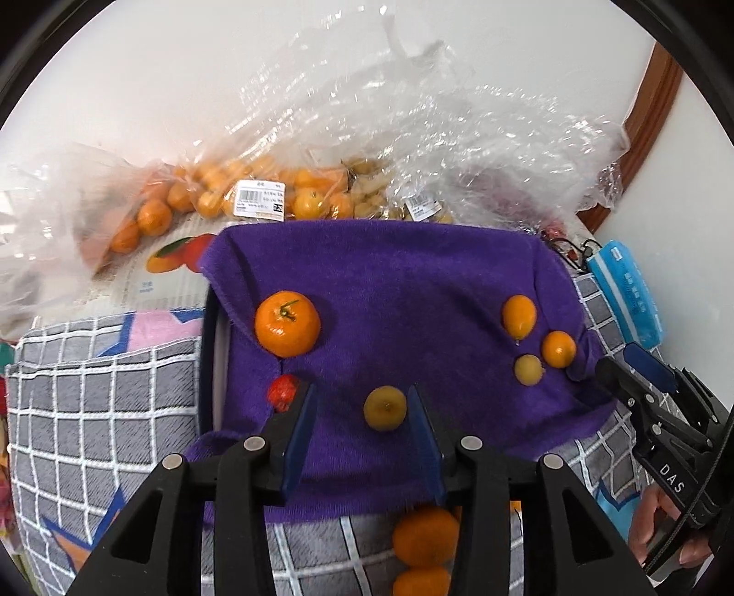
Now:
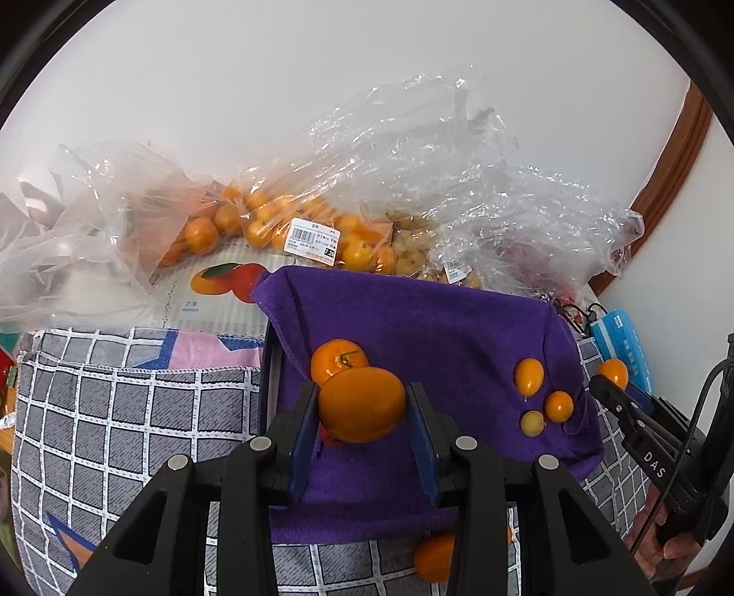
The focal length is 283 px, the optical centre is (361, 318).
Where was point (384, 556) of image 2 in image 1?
[359, 536]
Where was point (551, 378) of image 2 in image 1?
[546, 317]
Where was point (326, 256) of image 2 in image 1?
[275, 212]
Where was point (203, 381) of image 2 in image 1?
[157, 358]
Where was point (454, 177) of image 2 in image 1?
[405, 111]
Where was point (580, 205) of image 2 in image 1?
[548, 115]
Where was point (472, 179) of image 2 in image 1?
[424, 109]
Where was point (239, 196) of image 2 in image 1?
[187, 172]
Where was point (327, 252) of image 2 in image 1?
[276, 208]
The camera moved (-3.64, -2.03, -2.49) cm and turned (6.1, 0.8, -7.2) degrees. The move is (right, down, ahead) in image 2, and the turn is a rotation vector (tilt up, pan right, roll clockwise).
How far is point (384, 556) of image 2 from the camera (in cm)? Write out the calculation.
In image 1: (359, 536)
Lens distortion: too large to triangulate
Depth by eye ≈ 14.7 cm
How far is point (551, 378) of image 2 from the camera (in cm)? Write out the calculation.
In image 1: (546, 317)
Lens distortion: too large to triangulate
Depth by eye ≈ 26.8 cm
